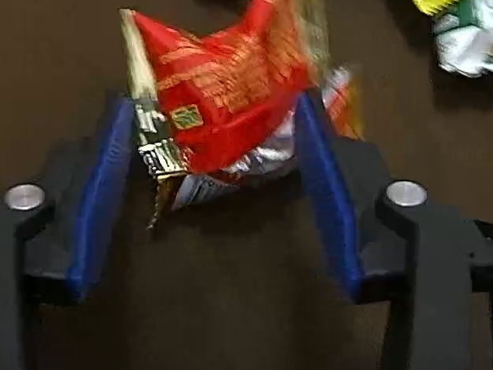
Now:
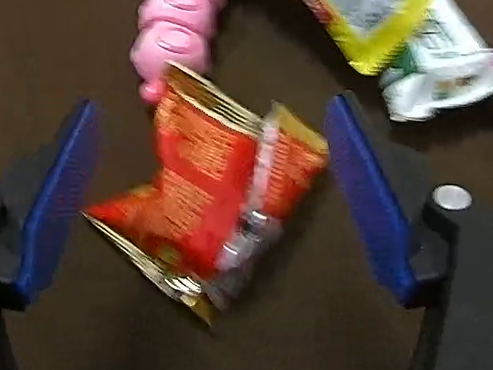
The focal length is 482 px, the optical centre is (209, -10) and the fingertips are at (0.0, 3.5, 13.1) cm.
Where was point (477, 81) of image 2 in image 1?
out of view
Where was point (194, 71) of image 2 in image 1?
out of view
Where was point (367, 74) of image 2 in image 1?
[426, 13]
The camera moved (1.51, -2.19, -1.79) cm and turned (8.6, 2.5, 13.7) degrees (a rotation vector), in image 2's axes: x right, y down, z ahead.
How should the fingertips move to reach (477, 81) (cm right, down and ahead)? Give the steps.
Same point in image 1: out of view, so can't triangulate
Estimated depth ≈ 21.8 cm
Right of the camera ≈ 13.9 cm
Down from the camera ≈ 4.7 cm
From the fingertips = (right, down, depth) − fingertips = (13.9, 4.7, 21.8) − (0.0, 3.5, 13.1) = (13.9, 1.2, 8.7) cm
Is that point where the fingertips would close? no
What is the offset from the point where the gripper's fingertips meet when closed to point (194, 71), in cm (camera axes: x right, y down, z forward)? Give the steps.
Same point in image 1: out of view, so can't triangulate
Estimated depth ≈ 18.7 cm
Right of the camera = (x − centre x) × depth ÷ focal length = (194 − 209) × 18.7 ÷ 482 = -0.6 cm
Down from the camera = (y − centre y) × depth ÷ focal length = (71 − (-10)) × 18.7 ÷ 482 = 3.1 cm
From the fingertips = (right, down, depth) − fingertips = (-0.6, 3.1, 18.7) − (0.0, 3.5, 13.1) = (-0.6, -0.4, 5.6) cm
Is that point where the fingertips would close? no
